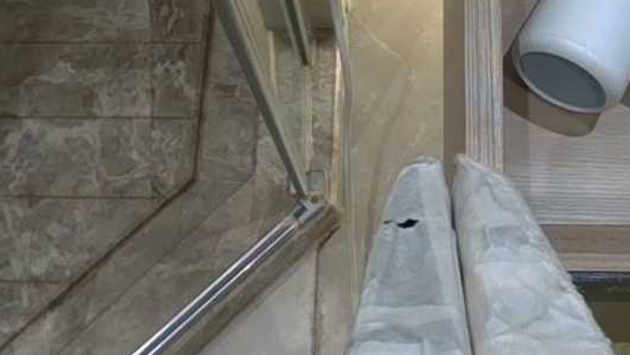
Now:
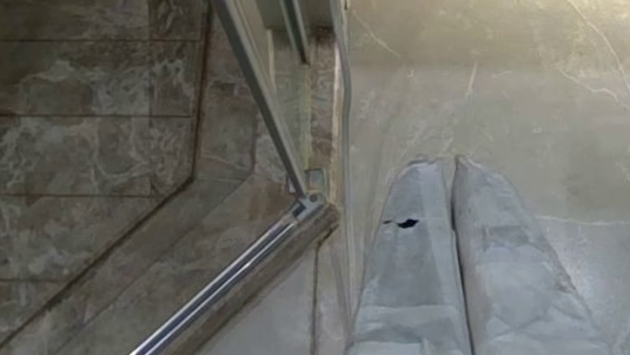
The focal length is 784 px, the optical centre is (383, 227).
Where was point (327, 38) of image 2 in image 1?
[329, 40]
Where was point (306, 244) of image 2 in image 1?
[307, 246]
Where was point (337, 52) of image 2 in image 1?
[338, 54]
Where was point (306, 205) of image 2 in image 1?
[307, 207]
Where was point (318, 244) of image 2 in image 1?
[319, 246]
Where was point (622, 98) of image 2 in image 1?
hidden
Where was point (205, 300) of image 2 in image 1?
[206, 301]
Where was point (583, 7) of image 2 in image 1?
hidden
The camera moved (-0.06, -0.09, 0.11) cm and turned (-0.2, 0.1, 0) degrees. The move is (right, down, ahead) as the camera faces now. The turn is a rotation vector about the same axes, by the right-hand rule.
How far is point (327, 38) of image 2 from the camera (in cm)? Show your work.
Match in image 1: (329, 40)
Lens distortion: small
Without the rotation = (329, 40) rotated by (0.2, -0.1, 0) degrees = (328, 37)
Parallax in x = 328 − 327 = 1 px, too small to triangulate
Estimated depth ≈ 71.3 cm
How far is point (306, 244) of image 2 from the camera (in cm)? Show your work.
Match in image 1: (307, 246)
Lens distortion: small
Without the rotation = (307, 246) rotated by (0.2, -0.1, 0) degrees = (306, 243)
Parallax in y = 243 − 244 = -1 px, too small to triangulate
Estimated depth ≈ 69.3 cm
